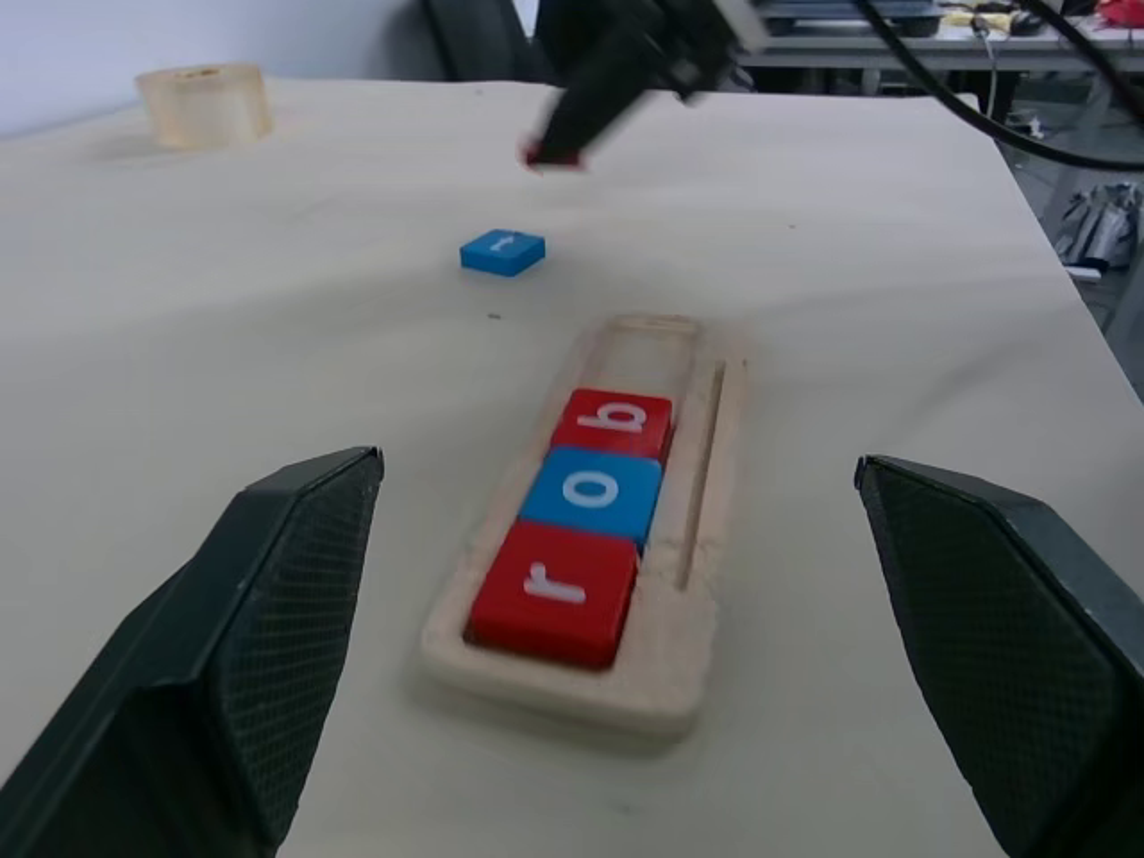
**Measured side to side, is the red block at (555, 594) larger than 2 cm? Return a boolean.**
True

